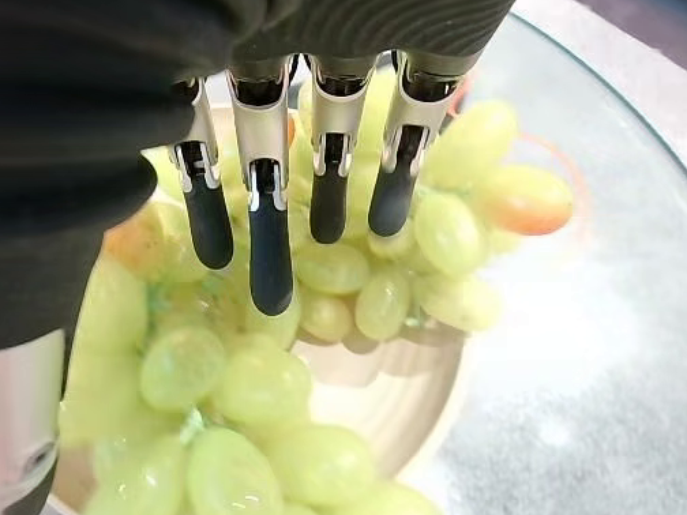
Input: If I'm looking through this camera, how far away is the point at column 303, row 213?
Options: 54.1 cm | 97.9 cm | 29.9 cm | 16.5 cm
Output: 16.5 cm
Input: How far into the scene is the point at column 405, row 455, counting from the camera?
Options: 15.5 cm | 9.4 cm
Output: 15.5 cm
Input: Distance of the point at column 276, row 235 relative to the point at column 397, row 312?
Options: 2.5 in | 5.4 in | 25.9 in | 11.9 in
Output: 2.5 in
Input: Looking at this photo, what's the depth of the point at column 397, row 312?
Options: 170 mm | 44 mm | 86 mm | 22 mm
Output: 170 mm
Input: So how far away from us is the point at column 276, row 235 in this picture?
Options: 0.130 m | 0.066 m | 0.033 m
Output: 0.130 m
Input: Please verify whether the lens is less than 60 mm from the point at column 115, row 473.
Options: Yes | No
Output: No
